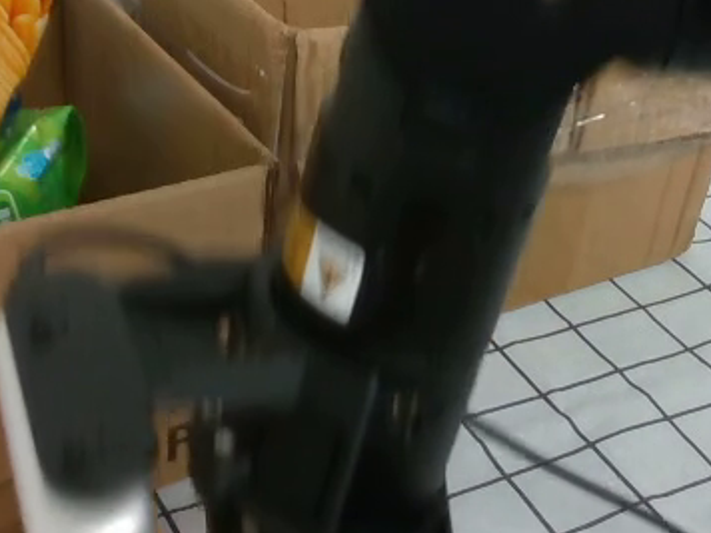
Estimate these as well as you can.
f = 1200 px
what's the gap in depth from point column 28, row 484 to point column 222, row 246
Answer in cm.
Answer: Point column 222, row 246 is 22.6 centimetres farther back.
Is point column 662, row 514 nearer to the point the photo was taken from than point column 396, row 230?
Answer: no
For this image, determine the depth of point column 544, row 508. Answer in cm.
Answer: 52.6 centimetres or so.
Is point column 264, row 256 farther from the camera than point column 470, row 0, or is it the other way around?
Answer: Point column 264, row 256 lies farther out.
